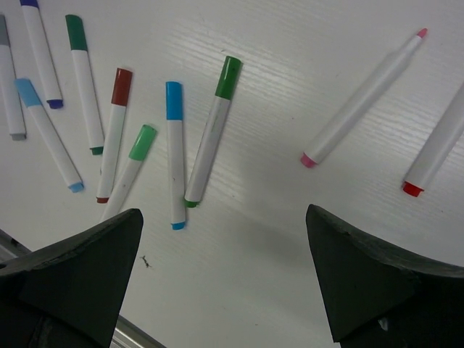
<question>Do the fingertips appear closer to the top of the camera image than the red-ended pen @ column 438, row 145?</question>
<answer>no</answer>
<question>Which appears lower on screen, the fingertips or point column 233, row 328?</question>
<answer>point column 233, row 328</answer>
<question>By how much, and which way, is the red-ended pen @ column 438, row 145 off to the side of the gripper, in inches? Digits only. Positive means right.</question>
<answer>+5</answer>
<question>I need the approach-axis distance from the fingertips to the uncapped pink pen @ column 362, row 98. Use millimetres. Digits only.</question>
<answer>79</answer>
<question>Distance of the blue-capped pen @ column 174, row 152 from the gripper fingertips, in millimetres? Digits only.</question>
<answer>106</answer>
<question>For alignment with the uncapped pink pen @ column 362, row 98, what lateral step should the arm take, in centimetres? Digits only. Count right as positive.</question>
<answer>+9</answer>
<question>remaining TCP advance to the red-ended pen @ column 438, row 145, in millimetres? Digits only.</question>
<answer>49</answer>
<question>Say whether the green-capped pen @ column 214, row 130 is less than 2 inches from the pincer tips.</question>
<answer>no</answer>
